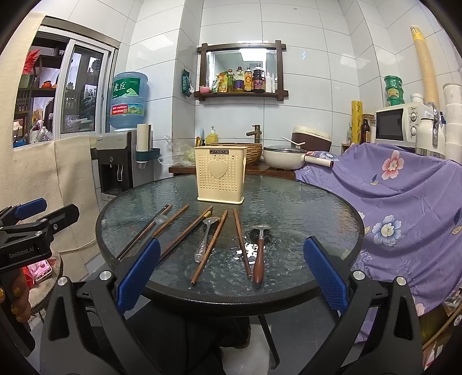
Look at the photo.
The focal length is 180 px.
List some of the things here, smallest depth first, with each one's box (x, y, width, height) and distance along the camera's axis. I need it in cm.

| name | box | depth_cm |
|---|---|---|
| metal spoon | [251, 224, 20, 64] | 22.3 |
| metal spoon | [194, 217, 26, 46] | 27.6 |
| wooden chopstick | [117, 204, 56, 57] | 43.1 |
| wooden chopstick | [159, 206, 54, 57] | 43.5 |
| cream plastic utensil holder | [194, 146, 53, 58] | 47.8 |
| blue water jug | [109, 72, 39, 59] | 87.0 |
| paper towel roll | [136, 124, 15, 27] | 92.0 |
| brown wicker basket | [211, 143, 51, 21] | 109.4 |
| yellow soap bottle | [205, 126, 13, 20] | 141.0 |

